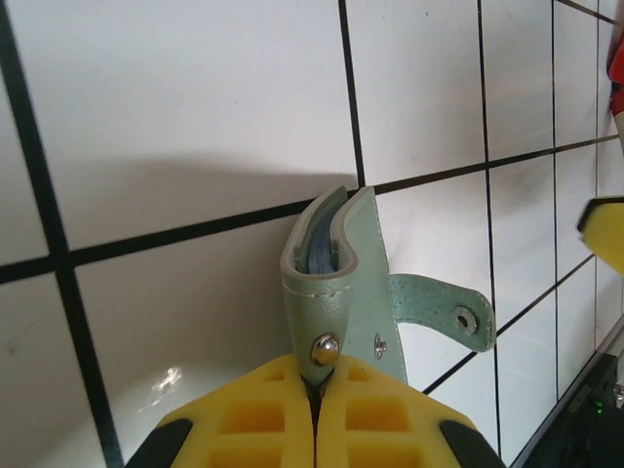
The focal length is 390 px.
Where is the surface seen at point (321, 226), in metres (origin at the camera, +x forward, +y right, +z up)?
(0.113, 0.003, 0.003)

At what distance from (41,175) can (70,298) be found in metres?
0.028

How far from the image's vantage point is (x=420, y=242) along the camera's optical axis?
173mm

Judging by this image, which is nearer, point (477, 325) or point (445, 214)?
point (477, 325)

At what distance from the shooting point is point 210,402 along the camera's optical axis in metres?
0.069

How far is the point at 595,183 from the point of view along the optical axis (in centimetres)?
33.6

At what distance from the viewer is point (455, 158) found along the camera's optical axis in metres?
0.188

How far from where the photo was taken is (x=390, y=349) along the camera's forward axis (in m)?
0.141

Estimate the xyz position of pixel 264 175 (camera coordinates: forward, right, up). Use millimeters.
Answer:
(119, -14, 19)

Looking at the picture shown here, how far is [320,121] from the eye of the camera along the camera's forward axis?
13.1cm

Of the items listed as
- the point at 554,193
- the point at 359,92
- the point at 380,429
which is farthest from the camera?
the point at 554,193

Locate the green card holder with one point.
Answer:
[336,263]

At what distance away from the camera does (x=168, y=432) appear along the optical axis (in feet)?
0.196

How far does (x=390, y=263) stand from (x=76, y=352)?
0.114 meters

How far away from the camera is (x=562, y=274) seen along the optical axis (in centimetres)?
29.6

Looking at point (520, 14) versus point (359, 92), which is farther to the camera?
point (520, 14)

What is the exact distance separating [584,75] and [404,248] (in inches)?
10.16
